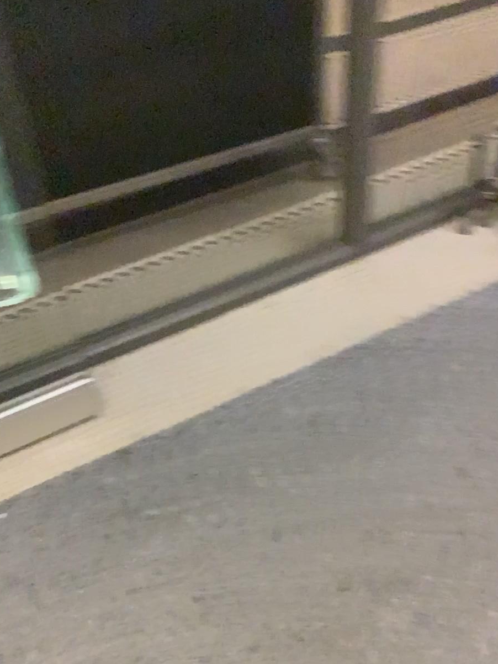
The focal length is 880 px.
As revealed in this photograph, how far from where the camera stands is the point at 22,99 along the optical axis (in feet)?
6.76

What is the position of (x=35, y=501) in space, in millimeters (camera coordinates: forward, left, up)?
(1691, 415, -328)

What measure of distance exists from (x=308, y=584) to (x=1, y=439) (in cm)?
69

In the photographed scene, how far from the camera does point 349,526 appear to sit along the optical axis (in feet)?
5.30

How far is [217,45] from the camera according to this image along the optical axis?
7.03 ft

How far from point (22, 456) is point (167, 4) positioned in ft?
3.46

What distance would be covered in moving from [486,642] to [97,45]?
150 cm

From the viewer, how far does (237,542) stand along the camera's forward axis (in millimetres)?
1598

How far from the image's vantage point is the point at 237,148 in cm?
234

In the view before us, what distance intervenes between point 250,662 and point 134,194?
1463 mm

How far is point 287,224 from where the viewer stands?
2419 mm

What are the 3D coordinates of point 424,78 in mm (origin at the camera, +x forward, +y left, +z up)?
(3043, -600, 863)

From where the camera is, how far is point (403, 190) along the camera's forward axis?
2498 millimetres

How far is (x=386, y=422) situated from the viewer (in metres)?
1.81

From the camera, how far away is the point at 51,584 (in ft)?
5.08

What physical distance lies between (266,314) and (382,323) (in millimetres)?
277

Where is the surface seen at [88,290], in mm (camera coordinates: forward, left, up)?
(2241, 405, 105)

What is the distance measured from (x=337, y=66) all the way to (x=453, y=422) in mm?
1034
